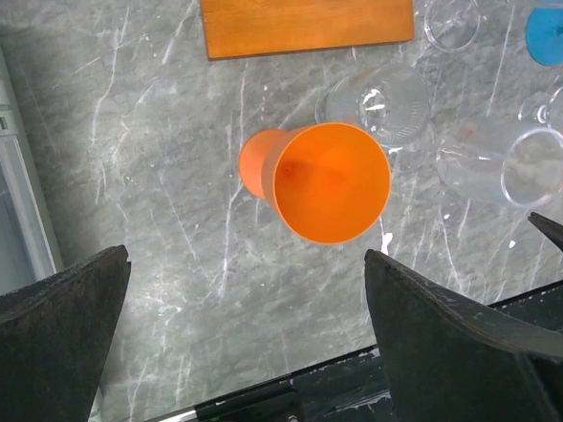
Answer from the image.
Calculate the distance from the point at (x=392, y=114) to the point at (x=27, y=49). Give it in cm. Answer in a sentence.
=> In the real scene, the point at (x=392, y=114) and the point at (x=27, y=49) are separated by 36.0 cm, point to point.
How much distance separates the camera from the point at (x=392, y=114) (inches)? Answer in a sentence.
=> The estimated depth of the point at (x=392, y=114) from the camera is 17.6 in.
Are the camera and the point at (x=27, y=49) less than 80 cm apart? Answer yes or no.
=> Yes
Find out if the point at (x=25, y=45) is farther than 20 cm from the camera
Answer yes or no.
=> Yes
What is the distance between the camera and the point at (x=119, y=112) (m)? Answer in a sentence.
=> The camera is separated from the point at (x=119, y=112) by 0.385 m.
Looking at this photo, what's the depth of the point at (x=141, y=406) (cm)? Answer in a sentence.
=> The estimated depth of the point at (x=141, y=406) from the camera is 44.8 cm.
